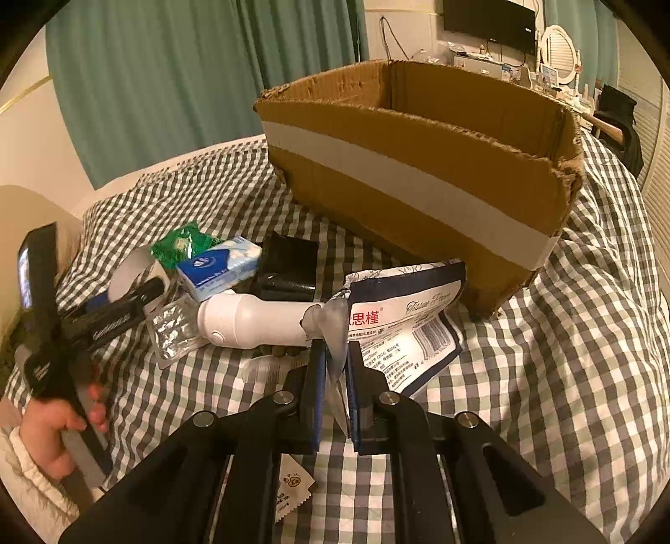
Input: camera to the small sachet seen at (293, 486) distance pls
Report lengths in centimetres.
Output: 13.2 cm or so.
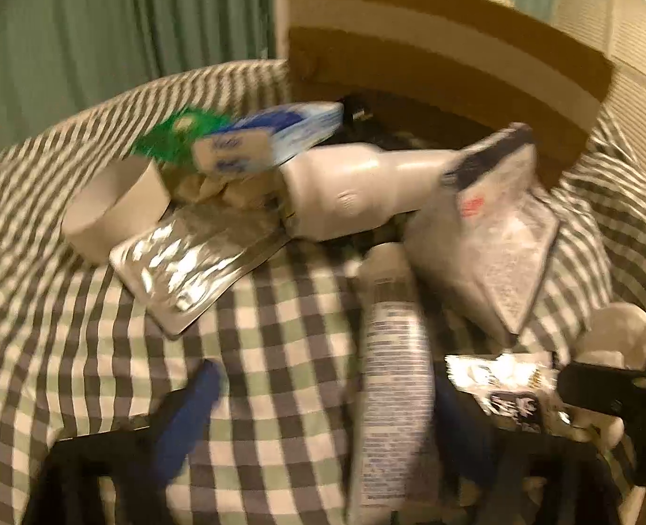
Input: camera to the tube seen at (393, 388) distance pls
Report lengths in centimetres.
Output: 9.7 cm or so.
